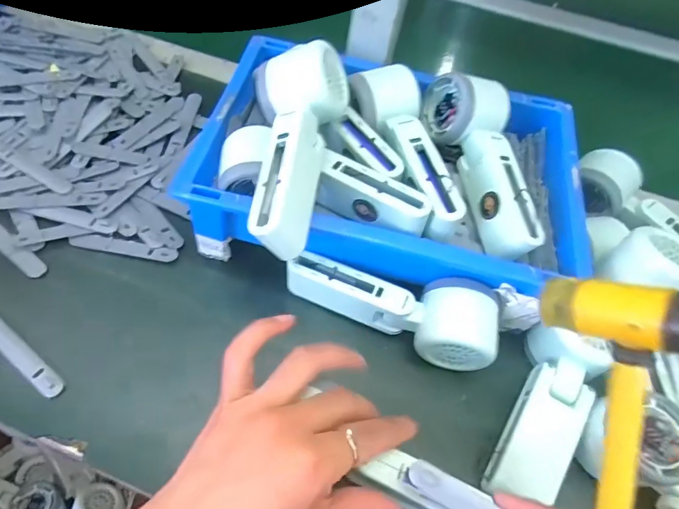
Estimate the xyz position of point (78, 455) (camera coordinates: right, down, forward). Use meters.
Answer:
(-0.179, 0.138, 0.300)

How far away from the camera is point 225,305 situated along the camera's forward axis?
1.279 feet

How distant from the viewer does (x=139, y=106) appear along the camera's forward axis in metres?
0.477

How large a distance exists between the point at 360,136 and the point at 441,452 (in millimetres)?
251

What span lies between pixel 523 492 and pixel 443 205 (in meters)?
0.198

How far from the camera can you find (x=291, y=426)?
0.236 metres

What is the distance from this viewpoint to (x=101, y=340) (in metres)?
0.348

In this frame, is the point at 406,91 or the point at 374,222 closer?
the point at 374,222

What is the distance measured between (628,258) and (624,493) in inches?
7.84

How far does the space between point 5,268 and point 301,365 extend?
280 millimetres

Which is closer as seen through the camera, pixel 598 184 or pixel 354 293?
pixel 354 293

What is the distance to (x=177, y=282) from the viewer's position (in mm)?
386

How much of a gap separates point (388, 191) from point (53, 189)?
0.305 m

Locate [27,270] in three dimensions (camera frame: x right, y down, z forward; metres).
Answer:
(-0.262, 0.013, 0.364)

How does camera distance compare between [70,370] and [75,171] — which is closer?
[70,370]

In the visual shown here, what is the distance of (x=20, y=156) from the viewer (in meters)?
0.412

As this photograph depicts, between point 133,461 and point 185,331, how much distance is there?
105mm

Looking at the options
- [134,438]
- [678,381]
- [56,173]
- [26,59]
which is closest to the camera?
[134,438]

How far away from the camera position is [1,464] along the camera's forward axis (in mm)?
578

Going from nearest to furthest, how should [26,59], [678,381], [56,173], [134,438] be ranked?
[134,438]
[678,381]
[56,173]
[26,59]

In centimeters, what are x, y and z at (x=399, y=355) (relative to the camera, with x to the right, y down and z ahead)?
(4.8, 8.1, 37.8)

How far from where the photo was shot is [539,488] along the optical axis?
0.315 meters

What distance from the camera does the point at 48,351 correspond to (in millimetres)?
332
